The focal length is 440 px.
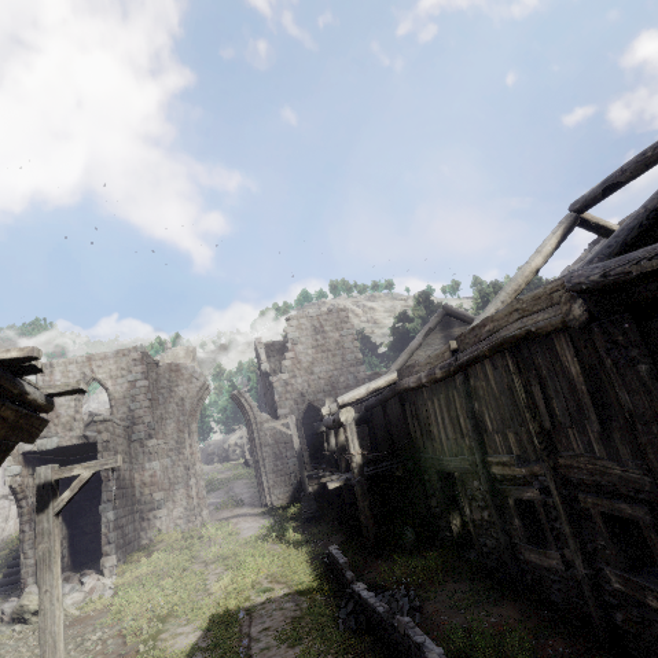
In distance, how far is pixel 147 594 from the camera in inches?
551

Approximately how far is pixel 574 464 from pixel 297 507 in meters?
16.6

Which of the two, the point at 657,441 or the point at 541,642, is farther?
the point at 541,642

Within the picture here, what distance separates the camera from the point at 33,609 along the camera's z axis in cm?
1399

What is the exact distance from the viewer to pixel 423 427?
1432cm

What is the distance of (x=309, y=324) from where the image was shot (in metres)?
28.6

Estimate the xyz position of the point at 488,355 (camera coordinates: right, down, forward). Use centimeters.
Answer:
(345, 56, 992)

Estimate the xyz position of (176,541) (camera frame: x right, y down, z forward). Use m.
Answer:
(-7.32, 10.12, 20.69)

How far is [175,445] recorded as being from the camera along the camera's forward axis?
24.6 metres

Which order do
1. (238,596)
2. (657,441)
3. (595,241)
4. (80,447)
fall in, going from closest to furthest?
(657,441), (238,596), (80,447), (595,241)

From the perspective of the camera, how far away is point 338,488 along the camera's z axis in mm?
19132

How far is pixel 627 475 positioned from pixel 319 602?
8.18m

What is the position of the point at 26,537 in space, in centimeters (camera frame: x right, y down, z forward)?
(-1245, 857, 1742)

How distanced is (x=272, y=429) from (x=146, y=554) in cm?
901

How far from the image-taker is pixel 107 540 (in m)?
17.7

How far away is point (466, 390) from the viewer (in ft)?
36.5

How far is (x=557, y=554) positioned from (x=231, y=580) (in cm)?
1012

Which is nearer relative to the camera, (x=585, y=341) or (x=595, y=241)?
(x=585, y=341)

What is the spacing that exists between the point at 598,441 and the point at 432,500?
315 inches

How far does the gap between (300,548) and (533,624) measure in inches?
341

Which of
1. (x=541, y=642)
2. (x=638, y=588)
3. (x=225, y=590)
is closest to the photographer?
(x=638, y=588)

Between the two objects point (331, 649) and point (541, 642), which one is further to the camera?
point (331, 649)

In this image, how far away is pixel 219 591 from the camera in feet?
44.2
